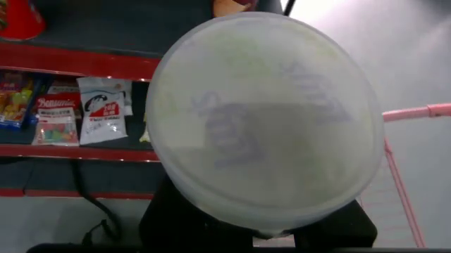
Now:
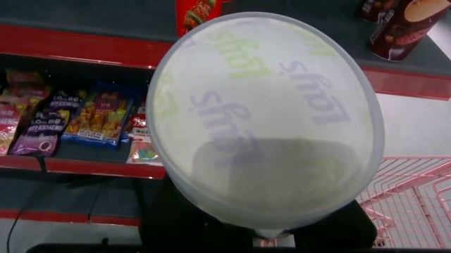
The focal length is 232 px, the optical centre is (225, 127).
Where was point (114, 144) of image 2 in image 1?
[17, 126]
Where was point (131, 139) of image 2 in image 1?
[37, 121]
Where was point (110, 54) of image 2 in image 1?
out of view
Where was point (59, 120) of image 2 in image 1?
out of view
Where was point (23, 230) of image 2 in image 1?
out of view
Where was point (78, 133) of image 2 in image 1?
out of view
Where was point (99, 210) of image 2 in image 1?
[34, 184]
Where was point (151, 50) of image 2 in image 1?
out of view
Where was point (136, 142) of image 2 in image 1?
[41, 123]
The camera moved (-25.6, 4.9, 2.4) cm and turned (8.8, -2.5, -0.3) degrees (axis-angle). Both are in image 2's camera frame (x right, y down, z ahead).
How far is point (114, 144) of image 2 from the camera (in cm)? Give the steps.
Same point in image 1: (17, 126)
Lens distortion: small
Without the rotation = (17, 126) rotated by (-8.8, 2.5, 0.3) degrees = (32, 160)
Disparity in x = 32 − 114 = -82 px
Pixels from centre = 32 − 225 = -193 px
Depth = (focal length × move right − pixels from centre × move ahead) / disparity = (232 × (-25.6) − (-193) × 2.4) / (-82) = (-5939.2 − (-463.2)) / (-82) = -5476 / (-82) = 66.8 cm
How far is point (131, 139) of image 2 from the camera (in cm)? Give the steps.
Same point in image 1: (37, 121)
Lens distortion: small
Without the rotation = (37, 121) rotated by (-8.8, 2.5, 0.3) degrees = (52, 155)
Disparity in x = 52 − 131 = -79 px
Pixels from centre = 52 − 225 = -173 px
Depth = (focal length × move right − pixels from centre × move ahead) / disparity = (232 × (-25.6) − (-173) × 2.4) / (-79) = (-5939.2 − (-415.2)) / (-79) = -5524 / (-79) = 69.9 cm
